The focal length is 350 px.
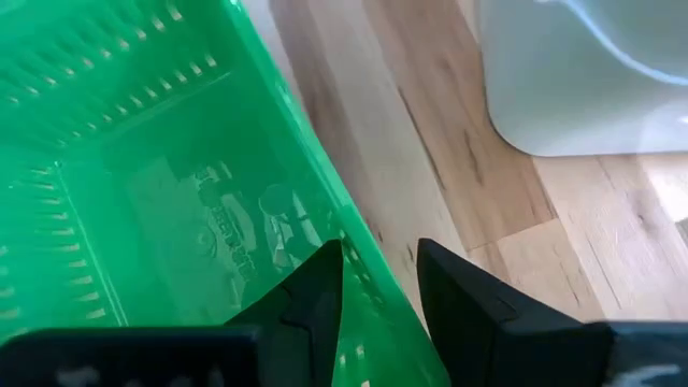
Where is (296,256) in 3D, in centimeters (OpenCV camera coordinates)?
(-2.3, 2.7, 15.1)

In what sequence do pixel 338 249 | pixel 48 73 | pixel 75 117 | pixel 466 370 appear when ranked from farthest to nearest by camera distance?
pixel 75 117 > pixel 48 73 > pixel 338 249 > pixel 466 370

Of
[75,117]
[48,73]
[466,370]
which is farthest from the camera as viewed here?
[75,117]

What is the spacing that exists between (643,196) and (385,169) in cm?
11.5

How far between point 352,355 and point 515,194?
0.100 m

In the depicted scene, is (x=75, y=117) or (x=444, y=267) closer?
(x=444, y=267)

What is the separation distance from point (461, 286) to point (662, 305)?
133 mm

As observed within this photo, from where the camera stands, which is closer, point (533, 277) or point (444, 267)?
point (444, 267)

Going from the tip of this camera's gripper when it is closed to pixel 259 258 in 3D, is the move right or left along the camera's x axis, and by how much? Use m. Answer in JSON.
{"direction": "left", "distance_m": 0.049}

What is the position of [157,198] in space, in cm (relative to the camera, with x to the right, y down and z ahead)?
(-8.8, 0.2, 15.9)

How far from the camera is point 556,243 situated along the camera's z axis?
15.2cm

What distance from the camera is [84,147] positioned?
16.6 cm

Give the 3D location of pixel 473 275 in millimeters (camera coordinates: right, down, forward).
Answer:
(28, 18, 79)

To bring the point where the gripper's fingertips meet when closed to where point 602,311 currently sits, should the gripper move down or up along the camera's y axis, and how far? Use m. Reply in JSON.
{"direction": "down", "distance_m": 0.031}

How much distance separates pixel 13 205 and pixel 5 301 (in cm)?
4.1

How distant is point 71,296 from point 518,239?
7.64 inches

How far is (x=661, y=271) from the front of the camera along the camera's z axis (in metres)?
0.148

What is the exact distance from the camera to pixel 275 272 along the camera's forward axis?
5.92 inches

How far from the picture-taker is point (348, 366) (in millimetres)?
142

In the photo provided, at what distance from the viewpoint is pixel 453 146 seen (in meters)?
0.161

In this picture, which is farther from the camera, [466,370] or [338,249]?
[338,249]

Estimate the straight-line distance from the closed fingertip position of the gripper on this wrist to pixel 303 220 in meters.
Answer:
0.054

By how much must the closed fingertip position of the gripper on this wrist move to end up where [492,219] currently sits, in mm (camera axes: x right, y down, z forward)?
(53, -7, 45)

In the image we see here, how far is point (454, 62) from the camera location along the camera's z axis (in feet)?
0.552

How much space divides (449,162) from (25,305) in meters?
0.183

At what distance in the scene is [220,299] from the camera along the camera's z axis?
0.150 m

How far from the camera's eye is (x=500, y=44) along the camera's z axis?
0.165 metres
